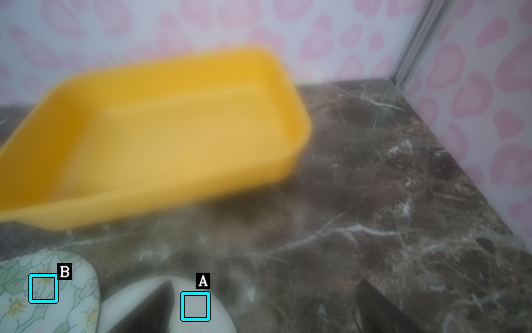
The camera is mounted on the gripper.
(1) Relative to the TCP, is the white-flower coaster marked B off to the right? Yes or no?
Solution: no
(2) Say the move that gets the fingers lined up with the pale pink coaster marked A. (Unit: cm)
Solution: 7.1 to the left and 10.4 down
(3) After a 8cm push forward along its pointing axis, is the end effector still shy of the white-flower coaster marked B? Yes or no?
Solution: no
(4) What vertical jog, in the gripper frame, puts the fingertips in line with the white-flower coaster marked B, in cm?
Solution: 10.6 down
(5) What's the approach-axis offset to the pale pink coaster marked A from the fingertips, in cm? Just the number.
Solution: 4.2
